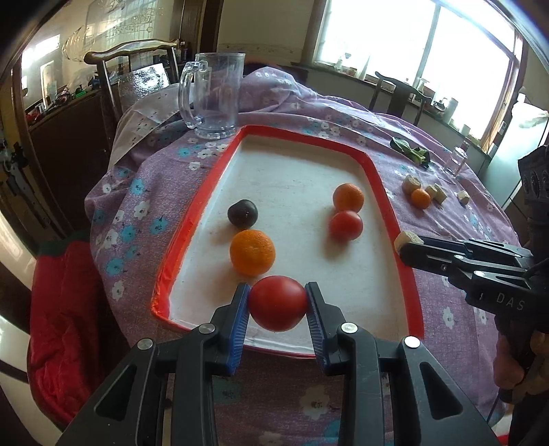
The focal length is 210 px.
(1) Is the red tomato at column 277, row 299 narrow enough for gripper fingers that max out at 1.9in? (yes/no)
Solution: yes
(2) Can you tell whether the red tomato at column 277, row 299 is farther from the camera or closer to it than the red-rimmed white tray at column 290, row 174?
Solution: closer
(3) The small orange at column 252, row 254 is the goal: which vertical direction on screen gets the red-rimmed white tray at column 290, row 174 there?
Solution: down
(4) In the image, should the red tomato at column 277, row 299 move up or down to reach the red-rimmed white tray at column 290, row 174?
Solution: up
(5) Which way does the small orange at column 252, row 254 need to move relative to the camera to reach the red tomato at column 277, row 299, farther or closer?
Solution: closer
